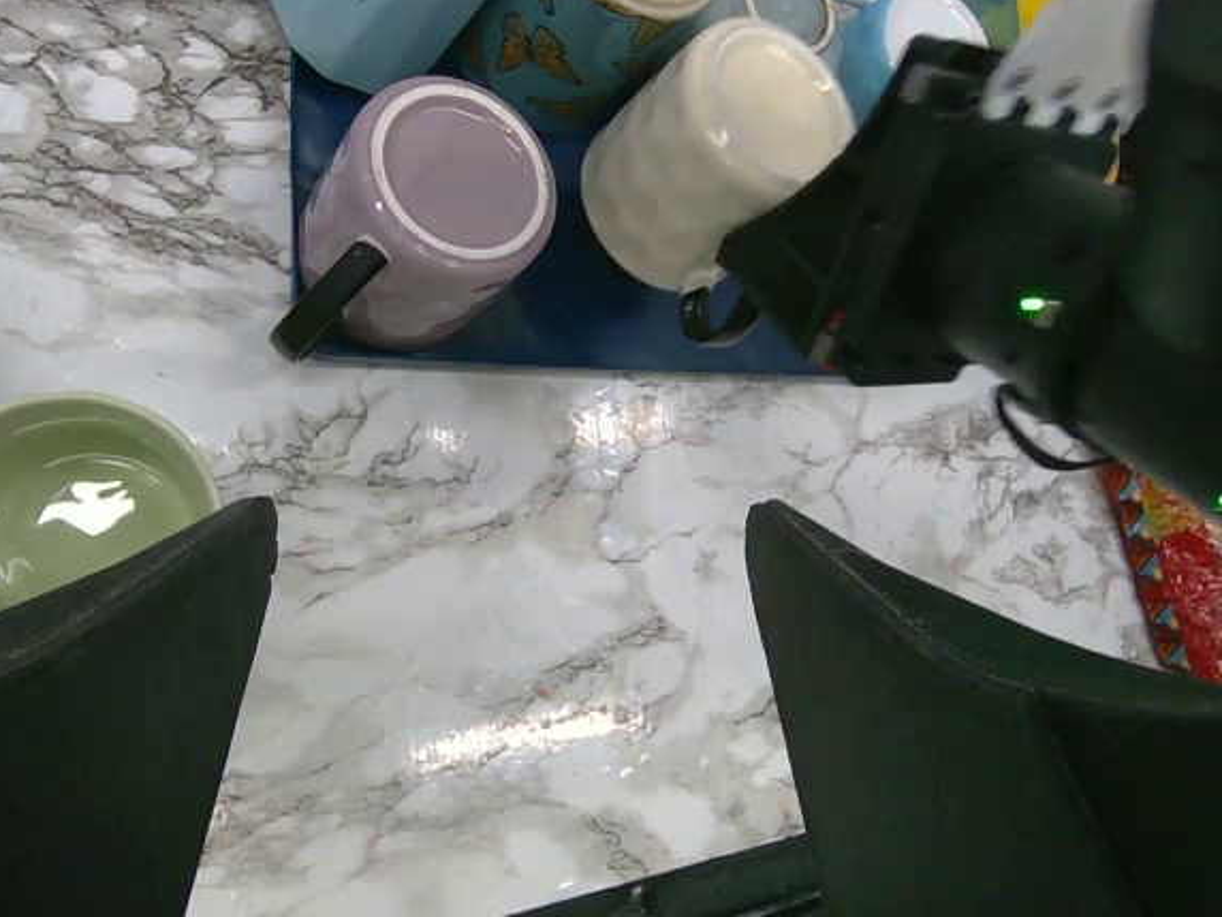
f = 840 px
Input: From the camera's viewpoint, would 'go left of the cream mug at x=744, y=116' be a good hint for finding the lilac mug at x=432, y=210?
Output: yes
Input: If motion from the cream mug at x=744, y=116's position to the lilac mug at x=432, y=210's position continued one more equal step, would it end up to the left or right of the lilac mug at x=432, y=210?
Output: left
